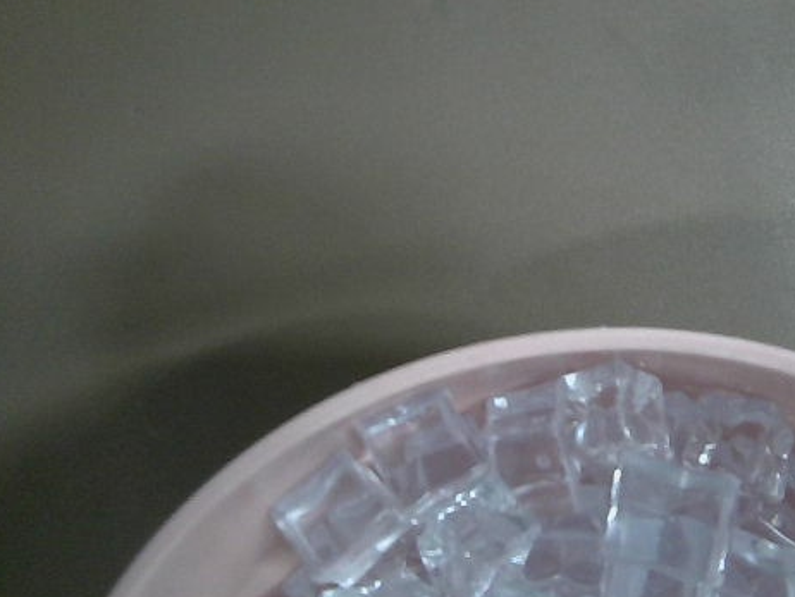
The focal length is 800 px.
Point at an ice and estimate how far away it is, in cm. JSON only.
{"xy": [339, 518], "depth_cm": 18.0}
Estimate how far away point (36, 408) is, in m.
0.227
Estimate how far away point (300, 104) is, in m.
0.222
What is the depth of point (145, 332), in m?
0.226
